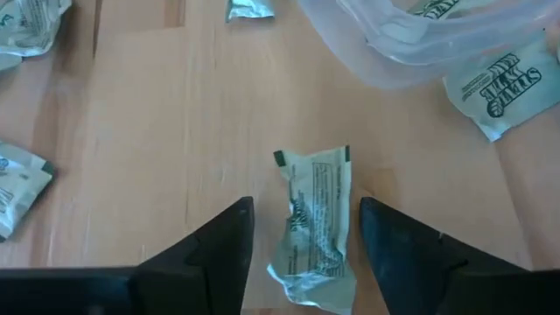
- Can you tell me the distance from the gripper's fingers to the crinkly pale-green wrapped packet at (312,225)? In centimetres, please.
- approx. 1.0 centimetres
